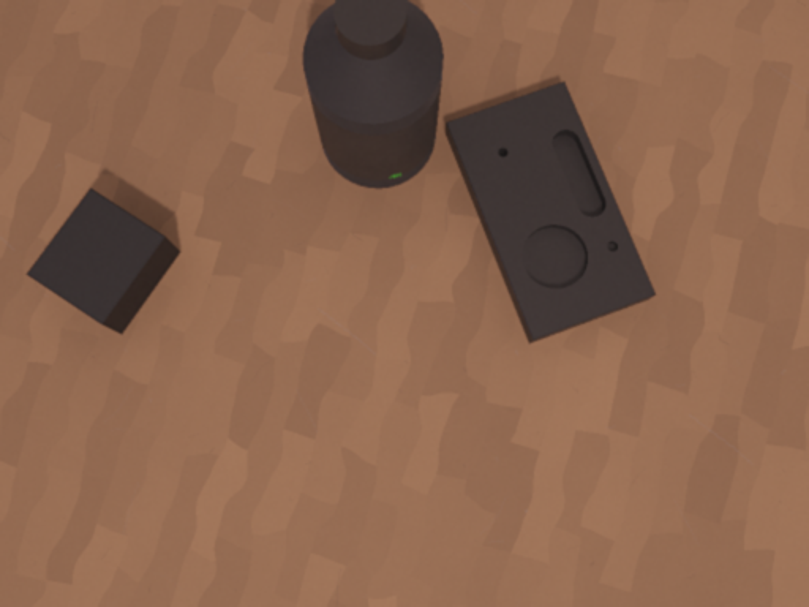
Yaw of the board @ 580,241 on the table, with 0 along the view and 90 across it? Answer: 21 deg
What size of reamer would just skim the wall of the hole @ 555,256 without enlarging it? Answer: 35mm
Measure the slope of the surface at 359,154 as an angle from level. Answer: 90 deg
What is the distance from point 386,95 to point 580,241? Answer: 144mm
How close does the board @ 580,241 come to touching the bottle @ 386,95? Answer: 5mm
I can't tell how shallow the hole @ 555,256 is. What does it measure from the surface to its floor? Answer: 6mm
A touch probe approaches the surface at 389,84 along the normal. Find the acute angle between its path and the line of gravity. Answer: 54 deg
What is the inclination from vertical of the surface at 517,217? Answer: 90 deg
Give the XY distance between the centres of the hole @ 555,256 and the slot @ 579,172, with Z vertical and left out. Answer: 48mm
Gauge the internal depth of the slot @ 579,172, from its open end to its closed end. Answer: 8mm
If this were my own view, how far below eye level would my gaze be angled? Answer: 79 deg
